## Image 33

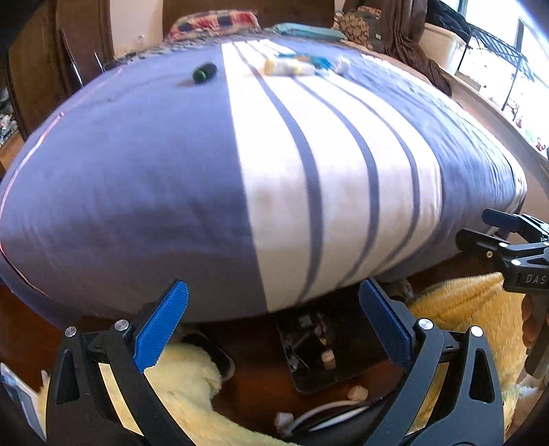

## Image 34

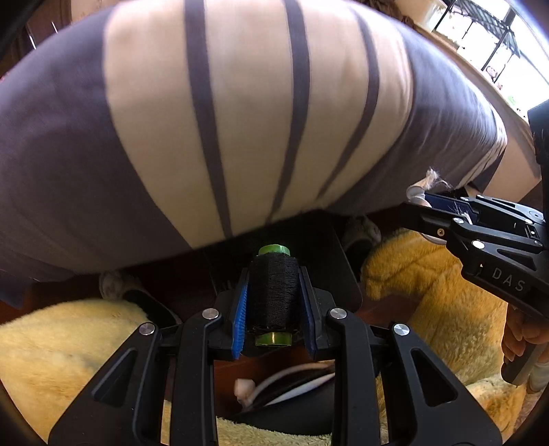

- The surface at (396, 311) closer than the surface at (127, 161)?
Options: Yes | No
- No
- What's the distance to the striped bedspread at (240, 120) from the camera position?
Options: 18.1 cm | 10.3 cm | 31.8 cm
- 10.3 cm
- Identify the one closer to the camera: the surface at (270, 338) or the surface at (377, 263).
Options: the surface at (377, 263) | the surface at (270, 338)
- the surface at (270, 338)
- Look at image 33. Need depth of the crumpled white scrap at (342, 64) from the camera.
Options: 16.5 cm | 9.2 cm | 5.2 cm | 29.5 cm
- 29.5 cm
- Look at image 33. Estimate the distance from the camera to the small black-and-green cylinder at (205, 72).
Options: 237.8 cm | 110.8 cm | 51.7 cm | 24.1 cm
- 24.1 cm
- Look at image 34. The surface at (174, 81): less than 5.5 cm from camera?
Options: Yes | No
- No
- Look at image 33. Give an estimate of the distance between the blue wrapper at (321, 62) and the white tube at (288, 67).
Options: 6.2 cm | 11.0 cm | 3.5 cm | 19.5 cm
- 6.2 cm
